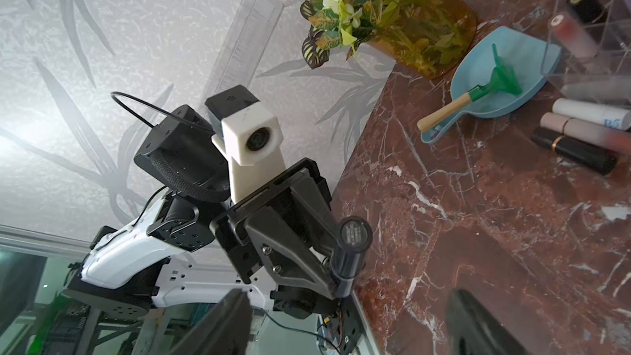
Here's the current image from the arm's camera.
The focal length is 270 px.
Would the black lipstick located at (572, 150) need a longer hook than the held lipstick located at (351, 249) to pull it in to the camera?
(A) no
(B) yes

B

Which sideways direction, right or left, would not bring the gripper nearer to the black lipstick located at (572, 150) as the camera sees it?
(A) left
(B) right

A

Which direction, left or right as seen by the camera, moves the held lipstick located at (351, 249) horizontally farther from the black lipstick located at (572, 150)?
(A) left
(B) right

A

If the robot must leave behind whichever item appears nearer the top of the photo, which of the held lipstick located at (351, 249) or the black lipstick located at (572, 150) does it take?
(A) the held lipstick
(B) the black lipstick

A

